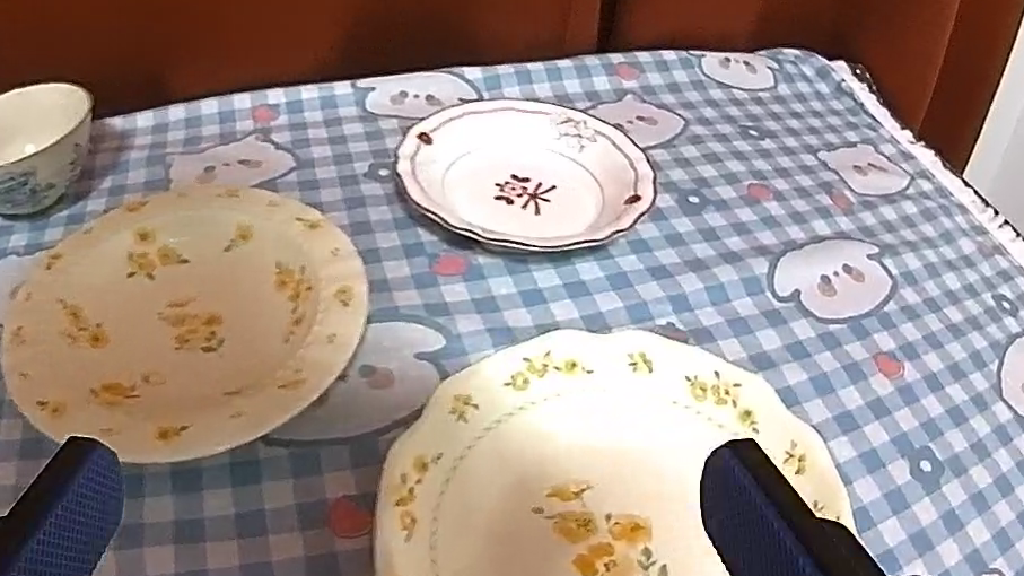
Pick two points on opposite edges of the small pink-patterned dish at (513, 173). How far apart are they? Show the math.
Actual size ≈ 17.5 cm
Edges: (397, 167), (655, 183)
Size in pixels = √((655 - 397)² + (183 - 167)²) = 258 px
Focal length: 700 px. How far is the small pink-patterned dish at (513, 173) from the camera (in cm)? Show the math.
Distance from the camera = focal length × actual size / size in pixels = 700 × 17.5 / 258 = 47.5 cm
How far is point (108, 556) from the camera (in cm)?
27.7
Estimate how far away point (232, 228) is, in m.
0.42
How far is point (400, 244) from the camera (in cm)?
44.9
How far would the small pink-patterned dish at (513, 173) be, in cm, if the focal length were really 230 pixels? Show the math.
Distance from the camera = focal length × actual size / size in pixels = 230 × 17.5 / 258 = 15.6 cm
